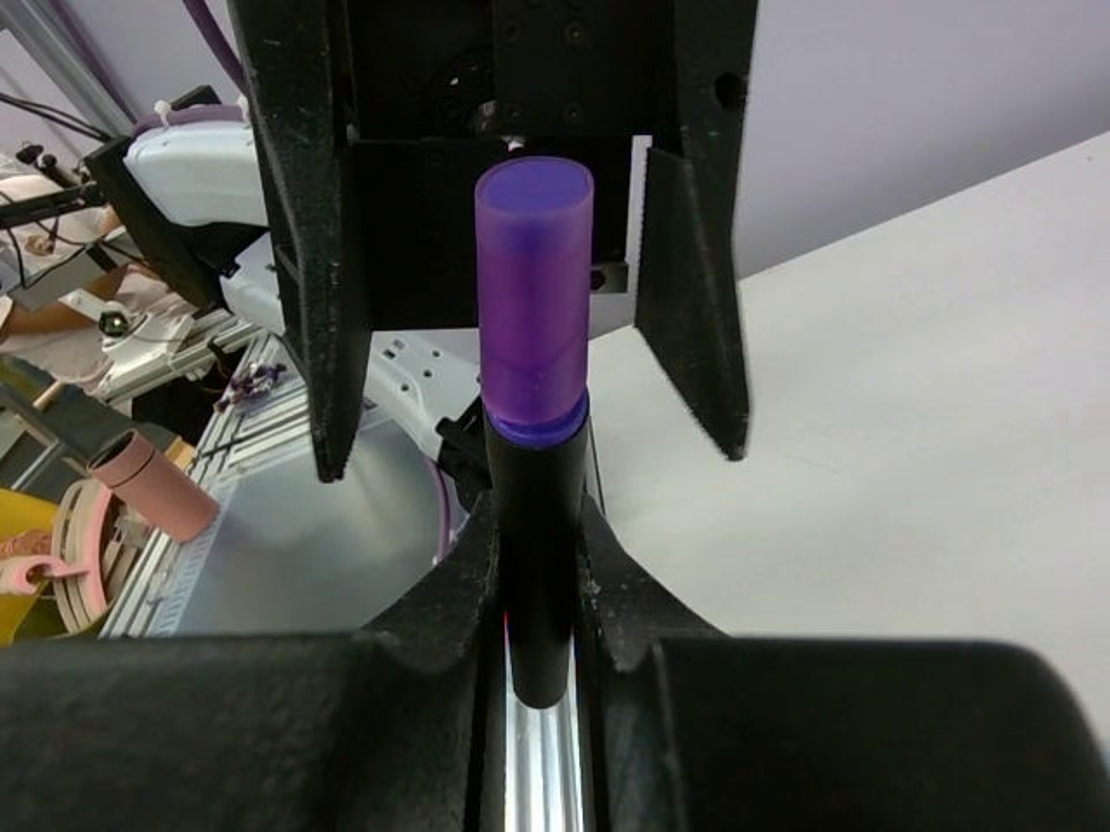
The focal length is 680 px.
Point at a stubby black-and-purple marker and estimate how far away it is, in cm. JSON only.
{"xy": [533, 203], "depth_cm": 7.9}
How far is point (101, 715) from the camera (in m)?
0.032
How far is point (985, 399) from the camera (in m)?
0.480
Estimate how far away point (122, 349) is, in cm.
129.1
